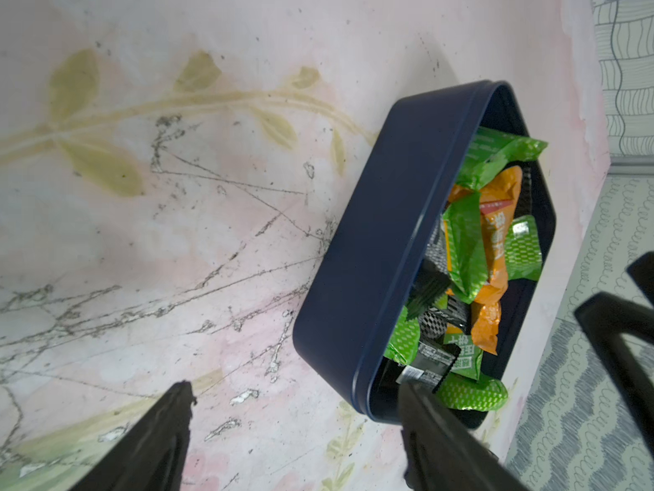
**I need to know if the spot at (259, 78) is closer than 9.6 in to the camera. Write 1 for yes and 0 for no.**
1

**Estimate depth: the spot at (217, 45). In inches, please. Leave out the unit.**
4.5

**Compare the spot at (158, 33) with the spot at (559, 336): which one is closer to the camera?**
spot at (158, 33)

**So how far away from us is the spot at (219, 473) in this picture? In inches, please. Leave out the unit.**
6.4

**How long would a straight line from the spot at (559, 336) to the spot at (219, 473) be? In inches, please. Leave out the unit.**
30.0

